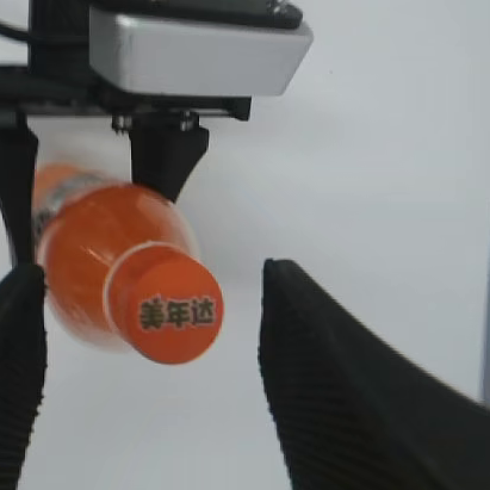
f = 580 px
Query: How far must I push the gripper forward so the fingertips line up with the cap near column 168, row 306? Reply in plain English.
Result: The forward distance from the fingertips along the gripper's pointing direction to the cap near column 168, row 306 is 3.3cm.
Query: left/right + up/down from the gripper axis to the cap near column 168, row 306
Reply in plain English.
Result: The in-plane displacement from the gripper axis to the cap near column 168, row 306 amounts to 0.3cm right and 2.4cm down.
